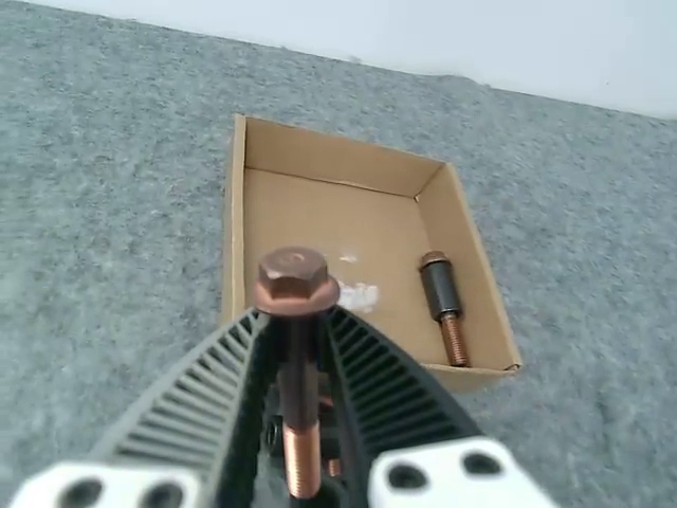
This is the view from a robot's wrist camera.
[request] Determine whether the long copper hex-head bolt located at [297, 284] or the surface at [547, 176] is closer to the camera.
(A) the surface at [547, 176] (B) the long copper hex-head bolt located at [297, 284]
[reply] (B)
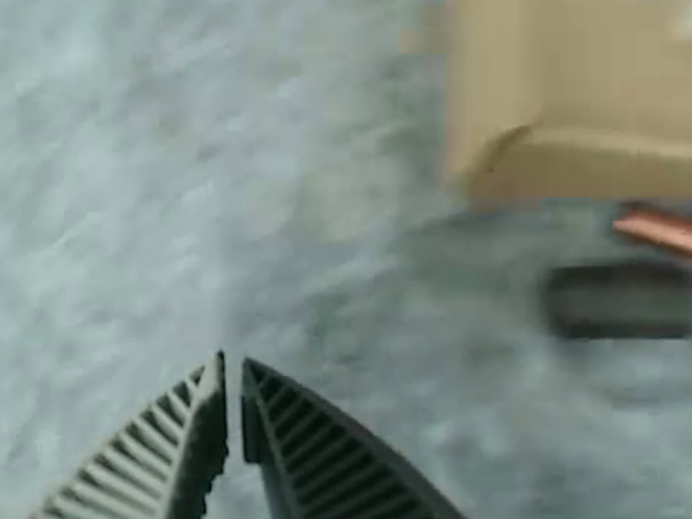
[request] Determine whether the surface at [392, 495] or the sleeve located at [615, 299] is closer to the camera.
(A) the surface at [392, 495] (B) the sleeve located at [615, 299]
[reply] (A)
